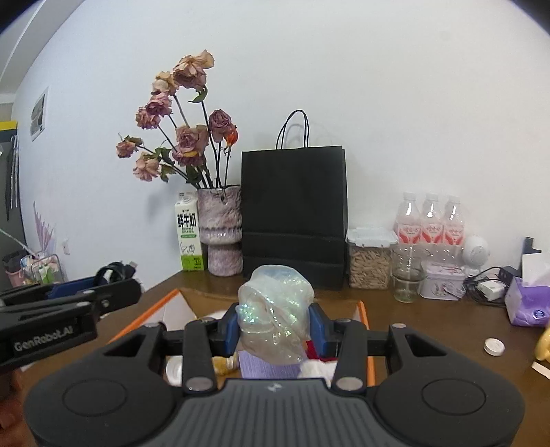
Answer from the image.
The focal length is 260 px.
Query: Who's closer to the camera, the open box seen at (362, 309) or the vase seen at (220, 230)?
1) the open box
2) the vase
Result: 1
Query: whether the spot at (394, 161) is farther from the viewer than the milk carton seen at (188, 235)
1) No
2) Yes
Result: 1
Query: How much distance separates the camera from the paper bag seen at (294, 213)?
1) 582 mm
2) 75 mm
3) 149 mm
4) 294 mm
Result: 1
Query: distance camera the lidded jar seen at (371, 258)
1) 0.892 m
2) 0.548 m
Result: 2
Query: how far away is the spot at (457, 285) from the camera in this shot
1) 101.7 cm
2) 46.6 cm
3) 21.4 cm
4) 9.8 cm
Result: 2
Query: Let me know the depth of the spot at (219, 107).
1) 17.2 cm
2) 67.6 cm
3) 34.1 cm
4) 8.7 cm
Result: 2
